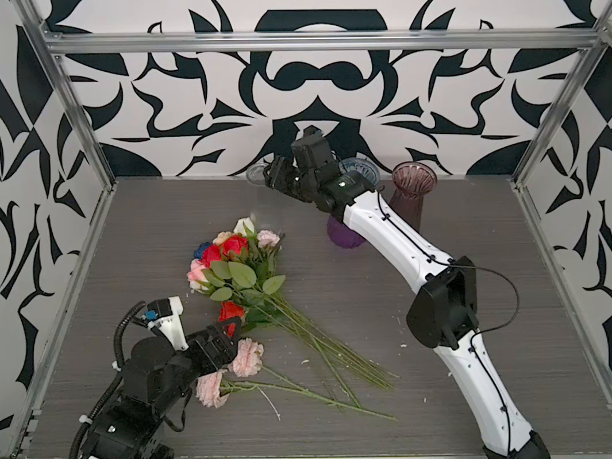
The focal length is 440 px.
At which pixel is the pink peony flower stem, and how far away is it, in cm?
(247, 369), 86.3 cm
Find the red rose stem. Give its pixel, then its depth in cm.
(229, 310), 92.8 cm
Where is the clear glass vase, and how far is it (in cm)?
(254, 175), 93.4 cm
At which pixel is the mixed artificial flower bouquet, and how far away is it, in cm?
(281, 348), 91.8 cm
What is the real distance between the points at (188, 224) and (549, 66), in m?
0.972
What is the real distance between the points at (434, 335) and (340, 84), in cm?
67.1
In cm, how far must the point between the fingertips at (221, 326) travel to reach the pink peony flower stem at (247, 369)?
12.5
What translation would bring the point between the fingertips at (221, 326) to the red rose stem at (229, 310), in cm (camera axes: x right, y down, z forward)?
-0.5, -0.4, 12.8
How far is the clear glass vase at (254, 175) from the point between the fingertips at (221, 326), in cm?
32.5
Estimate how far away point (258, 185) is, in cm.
95.6
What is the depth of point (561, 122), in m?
1.113
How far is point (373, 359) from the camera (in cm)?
90.7
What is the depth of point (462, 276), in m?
0.626
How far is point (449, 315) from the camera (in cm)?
64.7
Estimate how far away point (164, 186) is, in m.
1.274
